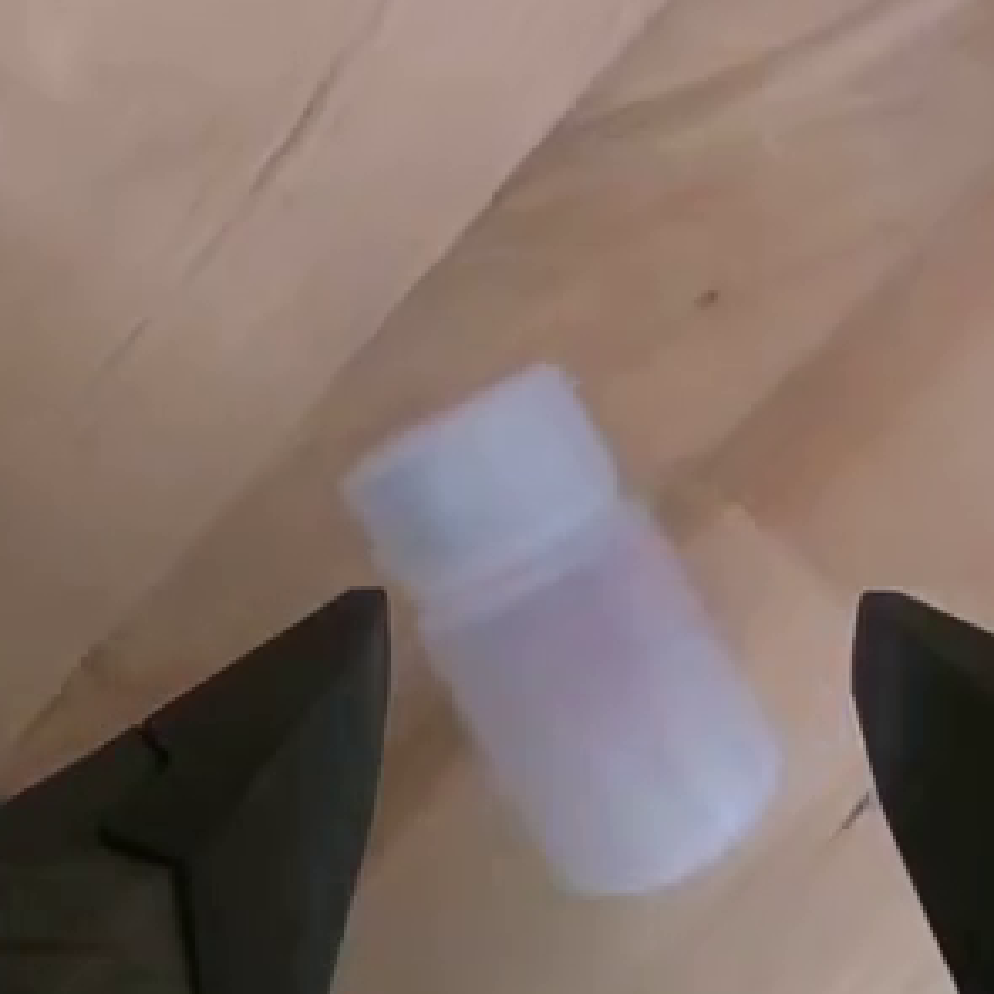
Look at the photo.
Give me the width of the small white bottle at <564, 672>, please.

The small white bottle at <564, 672>: about 3.4 cm.

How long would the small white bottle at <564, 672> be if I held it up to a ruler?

Roughly 6.8 cm.

